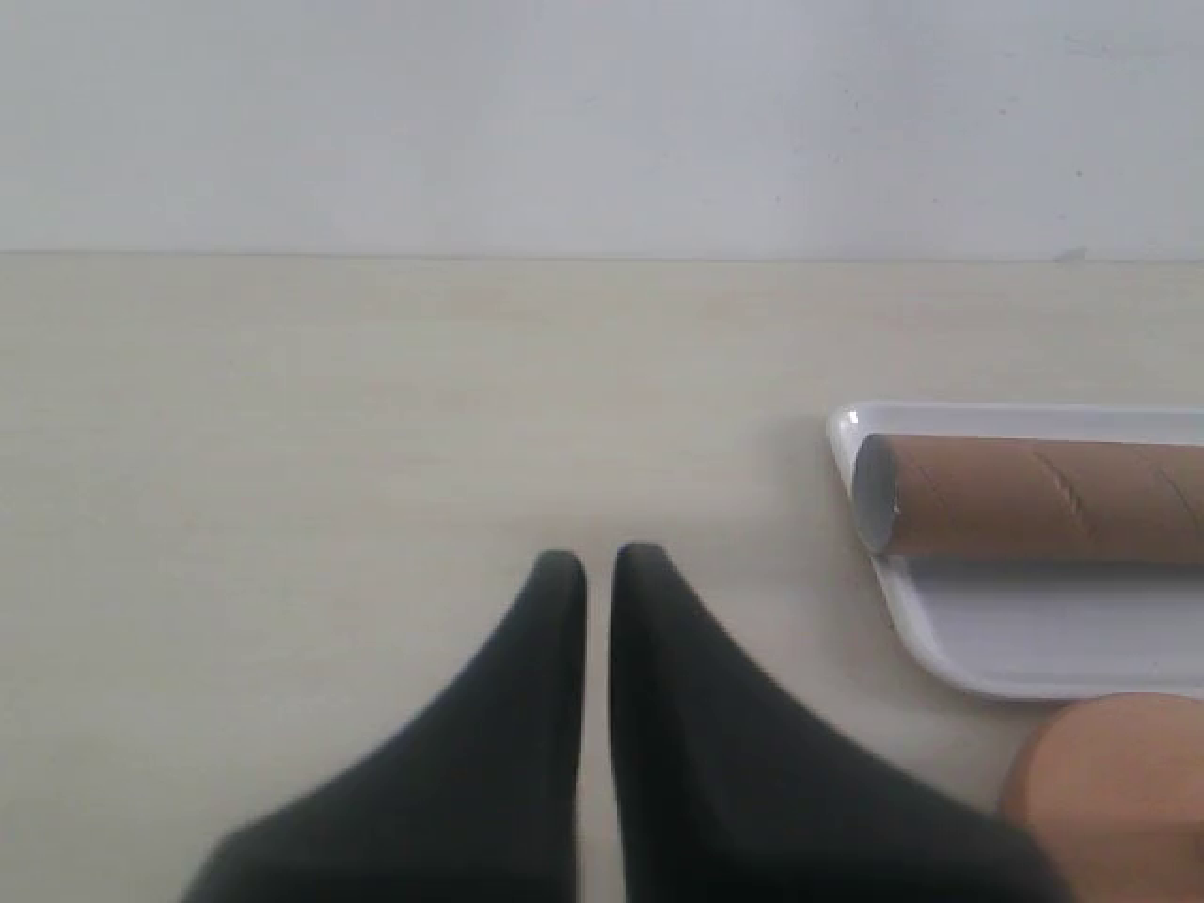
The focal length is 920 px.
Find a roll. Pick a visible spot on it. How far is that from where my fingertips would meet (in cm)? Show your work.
Where the fingertips would meet: pixel (611, 656), depth ≈ 12.0 cm
Roll: pixel (964, 497), depth ≈ 37.6 cm
Ahead = object depth - fingertip depth = 37.6 - 12.0 = 25.6 cm
Right of the fingertips ≈ 14.6 cm
Down from the fingertips ≈ 0.4 cm
Straight-line distance = √(ahead² + right² + down²) = √(25.6² + 14.6² + 0.4²) = 29.5 cm
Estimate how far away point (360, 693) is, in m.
0.34
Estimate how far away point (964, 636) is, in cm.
37.1
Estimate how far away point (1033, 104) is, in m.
0.63
